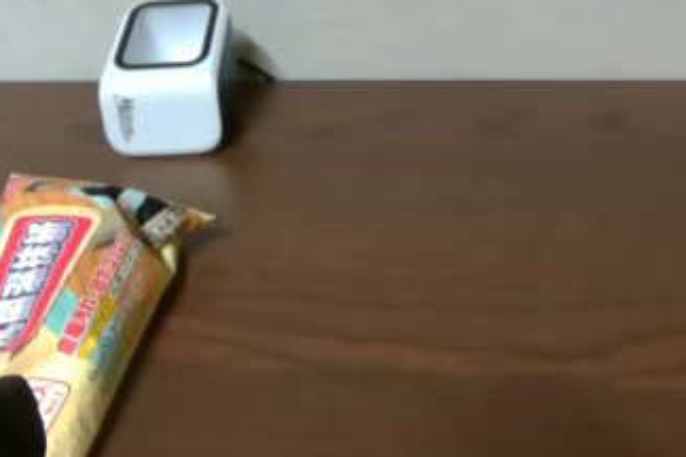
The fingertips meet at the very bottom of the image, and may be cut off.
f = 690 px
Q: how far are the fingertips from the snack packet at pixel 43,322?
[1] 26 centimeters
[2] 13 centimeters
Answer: [1] 26 centimeters
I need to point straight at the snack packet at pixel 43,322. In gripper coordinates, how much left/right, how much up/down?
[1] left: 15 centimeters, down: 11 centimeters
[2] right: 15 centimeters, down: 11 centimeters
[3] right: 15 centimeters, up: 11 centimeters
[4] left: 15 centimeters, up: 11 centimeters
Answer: [1] left: 15 centimeters, down: 11 centimeters
